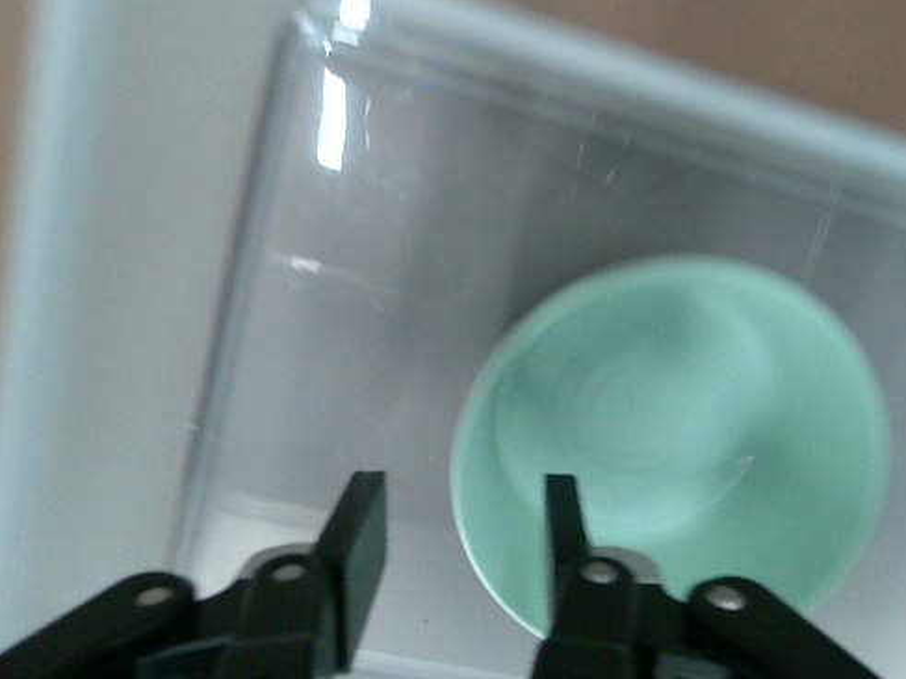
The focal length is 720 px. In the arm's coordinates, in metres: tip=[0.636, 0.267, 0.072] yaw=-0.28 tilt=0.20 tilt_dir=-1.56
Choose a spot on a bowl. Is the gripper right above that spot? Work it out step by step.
Bowl: pixel (671, 429)
Spot straight below the gripper: (464, 410)
Error right in the image ≈ 0.067 m
Error up in the image ≈ -0.021 m
Image right, in the arm's axes = (cos(yaw), sin(yaw)) = (cos(-0.28), sin(-0.28)) = (0.961, -0.276)
Image up, in the arm's axes = (-sin(yaw), cos(yaw)) = (0.276, 0.961)
Move = error right * image right + error up * image up = 0.067 * (0.961, -0.276) + (-0.021) * (0.276, 0.961) = (0.059, -0.039) m
New position = tip + move = (0.636, 0.267) + (0.059, -0.039) = (0.695, 0.228) m
Length of the move = sqrt(0.059^2 + (-0.039)^2) = 0.071 m
Lined up (within 0.02 m)? 0.071 >= 0.02, so no
